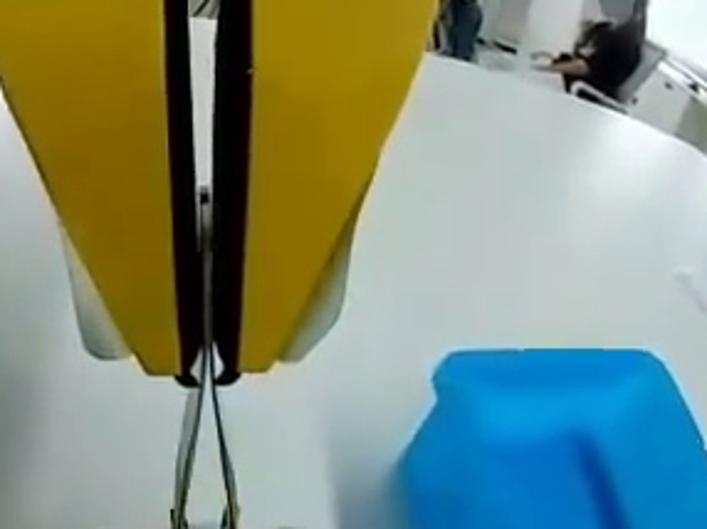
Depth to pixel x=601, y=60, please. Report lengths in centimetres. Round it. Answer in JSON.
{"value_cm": 195}
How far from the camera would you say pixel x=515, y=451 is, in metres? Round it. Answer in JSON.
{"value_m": 0.20}
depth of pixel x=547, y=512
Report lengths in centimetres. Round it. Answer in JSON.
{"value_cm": 19}
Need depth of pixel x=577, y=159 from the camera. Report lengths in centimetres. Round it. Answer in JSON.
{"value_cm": 54}
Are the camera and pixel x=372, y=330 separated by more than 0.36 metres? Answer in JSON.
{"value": false}
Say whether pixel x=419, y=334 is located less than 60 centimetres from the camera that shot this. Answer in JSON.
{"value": true}
